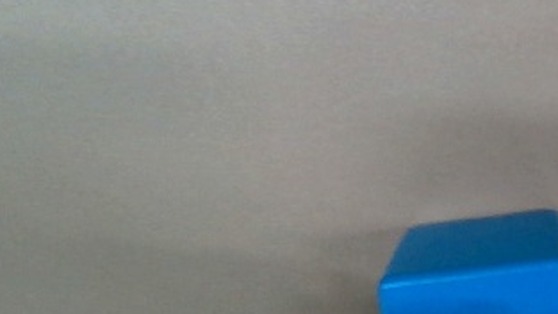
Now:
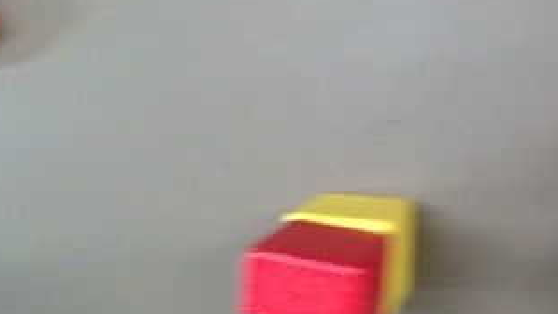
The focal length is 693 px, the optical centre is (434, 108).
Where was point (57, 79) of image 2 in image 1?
out of view
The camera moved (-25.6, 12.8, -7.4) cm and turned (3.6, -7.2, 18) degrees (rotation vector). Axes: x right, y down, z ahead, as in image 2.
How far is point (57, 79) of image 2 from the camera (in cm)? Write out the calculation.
Match in image 1: out of view, so can't triangulate
Depth ≈ 39.5 cm
